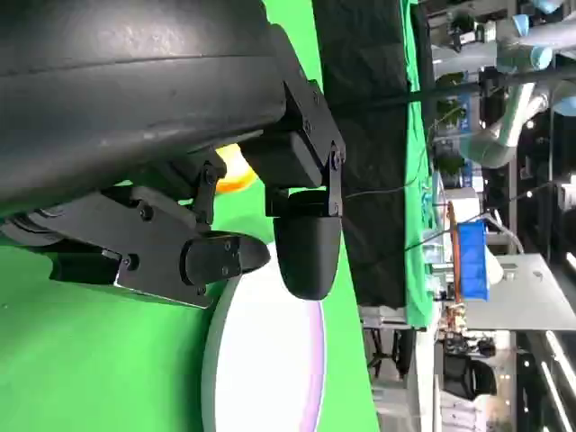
(1) I need to know which of the plate seen at (261, 361) and the surface at (372, 351) is farther from the camera.
Solution: The surface at (372, 351)
(2) I need to know which of the surface at (229, 296) and the surface at (90, 343) is farther from the camera.
Solution: The surface at (229, 296)
(3) I need to know which of the surface at (228, 293) and the surface at (522, 391) is farther from the camera.
Solution: The surface at (522, 391)
